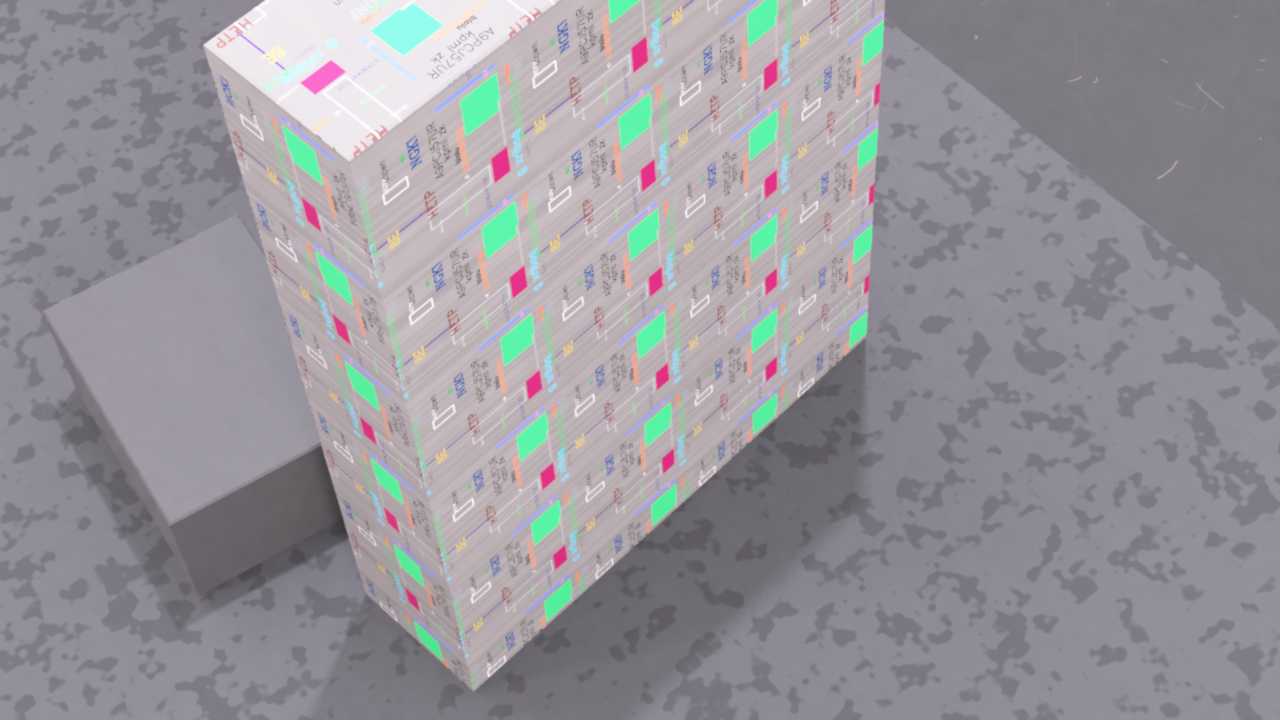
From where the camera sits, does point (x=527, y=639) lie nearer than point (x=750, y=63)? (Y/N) N
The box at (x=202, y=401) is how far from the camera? Maybe 819mm.
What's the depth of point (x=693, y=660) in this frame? 810mm or so.
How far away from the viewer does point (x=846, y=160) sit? I'd estimate 779mm.
